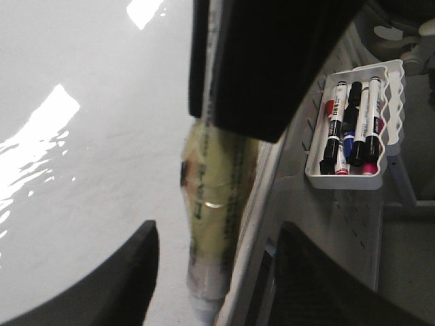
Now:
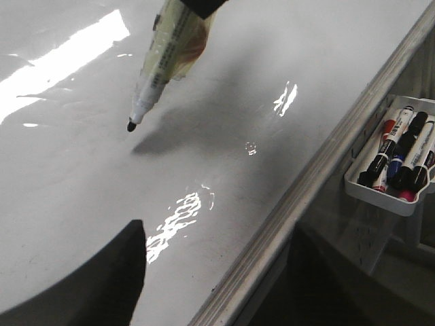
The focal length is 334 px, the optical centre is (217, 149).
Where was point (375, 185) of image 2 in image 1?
[337, 169]
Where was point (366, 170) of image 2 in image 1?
[322, 158]
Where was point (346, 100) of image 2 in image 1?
hidden
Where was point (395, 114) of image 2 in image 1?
[332, 93]
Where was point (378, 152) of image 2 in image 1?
[328, 136]
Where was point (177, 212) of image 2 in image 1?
hidden
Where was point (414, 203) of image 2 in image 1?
[378, 174]
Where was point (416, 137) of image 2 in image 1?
[358, 108]
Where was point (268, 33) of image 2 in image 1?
[162, 69]
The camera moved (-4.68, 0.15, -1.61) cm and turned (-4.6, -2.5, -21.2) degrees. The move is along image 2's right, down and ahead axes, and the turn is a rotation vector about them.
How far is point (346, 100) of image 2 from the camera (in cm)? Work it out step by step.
In image 1: hidden, so can't triangulate
Estimated depth ≈ 30.4 cm
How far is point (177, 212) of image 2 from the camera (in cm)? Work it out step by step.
In image 1: hidden, so can't triangulate
Estimated depth ≈ 21.6 cm
